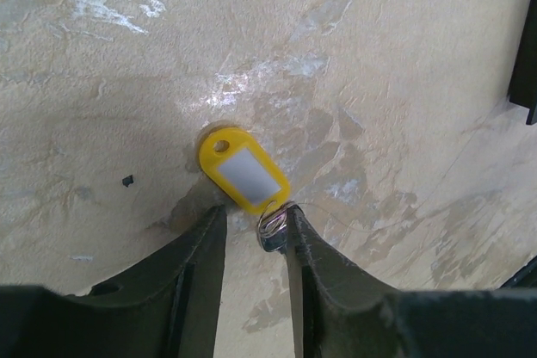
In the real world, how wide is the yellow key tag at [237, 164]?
2.2 cm
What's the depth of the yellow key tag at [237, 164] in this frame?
14.1 cm
